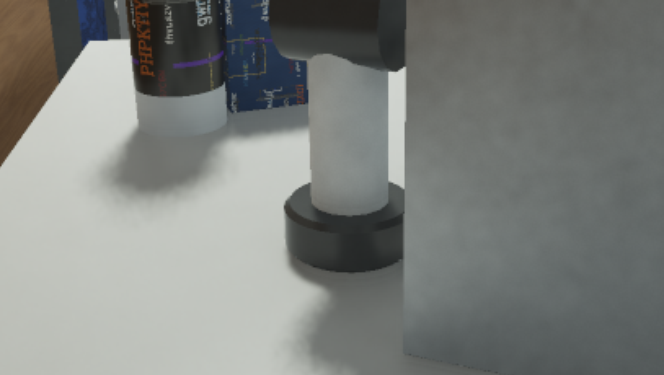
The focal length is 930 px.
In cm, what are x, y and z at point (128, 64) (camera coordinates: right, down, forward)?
(-24.7, -14.9, 111.5)

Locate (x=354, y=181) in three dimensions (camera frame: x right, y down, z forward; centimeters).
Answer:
(1.5, -0.4, 62.0)

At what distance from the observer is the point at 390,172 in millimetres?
789

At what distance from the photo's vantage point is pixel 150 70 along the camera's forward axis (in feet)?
2.807

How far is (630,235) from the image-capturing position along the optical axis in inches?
18.10

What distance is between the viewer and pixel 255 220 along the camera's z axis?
27.80 inches

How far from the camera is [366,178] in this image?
62.1cm

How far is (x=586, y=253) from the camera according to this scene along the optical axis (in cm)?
47.2

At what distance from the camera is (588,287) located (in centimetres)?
47.8

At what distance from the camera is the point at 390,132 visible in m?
0.877

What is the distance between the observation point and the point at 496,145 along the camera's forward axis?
467 millimetres

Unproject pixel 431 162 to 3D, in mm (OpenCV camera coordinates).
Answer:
(51, -13, 484)
